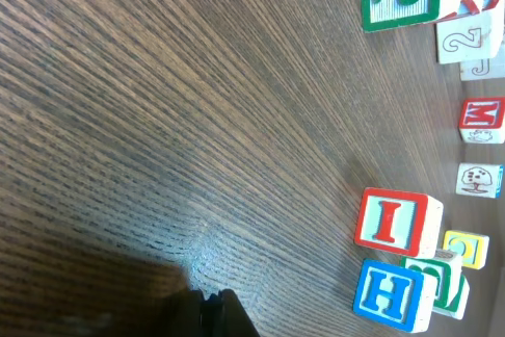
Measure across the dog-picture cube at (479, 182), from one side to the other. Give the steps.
Real span: about 2.8 cm
Edges: (478, 195), (481, 164)
Span in the image = sqrt((481 - 478)^2 + (195 - 164)^2) = 31 px
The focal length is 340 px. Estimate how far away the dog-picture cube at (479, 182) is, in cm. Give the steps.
Distance = focal length * real span / span in the image = 340 * 2.8 / 31 = 30.7 cm
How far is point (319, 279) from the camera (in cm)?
15.0
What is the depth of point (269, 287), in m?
0.12
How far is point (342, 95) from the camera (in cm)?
14.3
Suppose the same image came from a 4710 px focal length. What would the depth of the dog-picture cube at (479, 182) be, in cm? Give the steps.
Distance = focal length * real span / span in the image = 4710 * 2.8 / 31 = 425.4 cm
